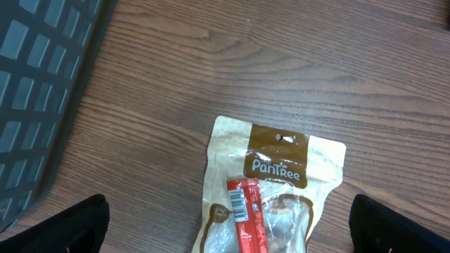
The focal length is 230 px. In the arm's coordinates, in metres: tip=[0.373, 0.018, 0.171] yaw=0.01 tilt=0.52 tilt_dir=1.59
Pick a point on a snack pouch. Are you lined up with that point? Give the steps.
Snack pouch: pixel (294, 160)
Going straight down, the gripper lands at: (225, 167)
Offset right in the image ≈ 0.076 m
Offset up in the image ≈ 0.006 m
Image right, in the arm's axes = (cos(yaw), sin(yaw)) = (cos(0.01), sin(0.01)) = (1.000, 0.010)
Image up, in the arm's axes = (-sin(yaw), cos(yaw)) = (-0.010, 1.000)
Move = offset right × image right + offset up × image up = 0.076 × (1.000, 0.010) + 0.006 × (-0.010, 1.000) = (0.076, 0.007) m
Target = tip + move = (0.373, 0.018) + (0.076, 0.007) = (0.449, 0.025) m
Length of the move = √(0.076² + 0.007²) = 0.076 m
Lined up (within 0.02 m)? 0.076 ≥ 0.02, so no
